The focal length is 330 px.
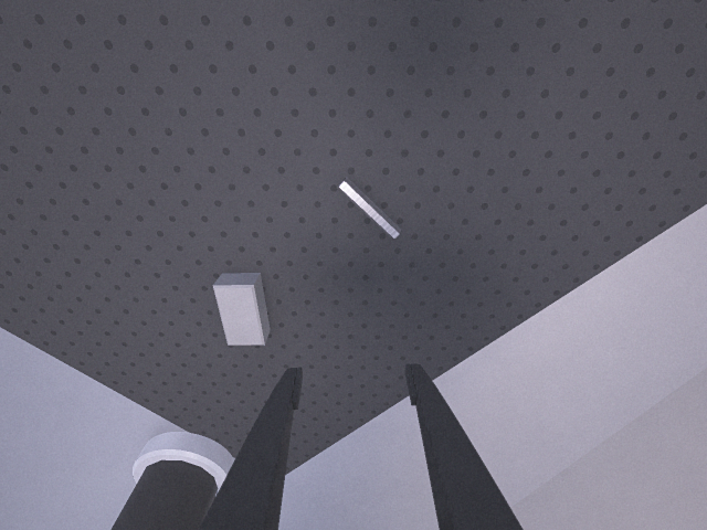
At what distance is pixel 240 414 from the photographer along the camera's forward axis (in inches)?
11.74

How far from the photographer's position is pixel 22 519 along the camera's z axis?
15.10 inches

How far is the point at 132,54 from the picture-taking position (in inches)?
6.84

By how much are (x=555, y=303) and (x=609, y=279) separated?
3.8cm

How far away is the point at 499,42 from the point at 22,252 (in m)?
0.323

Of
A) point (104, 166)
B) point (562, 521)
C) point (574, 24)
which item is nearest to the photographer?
point (574, 24)

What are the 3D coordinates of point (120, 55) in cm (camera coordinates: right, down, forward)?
(-12.2, -10.9, 17.4)

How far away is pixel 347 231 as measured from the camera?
217 mm

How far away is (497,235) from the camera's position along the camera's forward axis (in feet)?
0.713

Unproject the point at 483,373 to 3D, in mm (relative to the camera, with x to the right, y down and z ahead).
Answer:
(107, 89, 273)

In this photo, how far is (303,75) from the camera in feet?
0.581

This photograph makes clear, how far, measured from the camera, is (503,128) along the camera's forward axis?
0.617 ft

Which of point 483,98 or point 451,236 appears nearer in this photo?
point 483,98

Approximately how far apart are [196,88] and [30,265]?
0.579ft

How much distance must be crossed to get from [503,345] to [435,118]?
17.6cm

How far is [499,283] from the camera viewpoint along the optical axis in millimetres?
234

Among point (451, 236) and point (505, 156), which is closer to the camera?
point (505, 156)
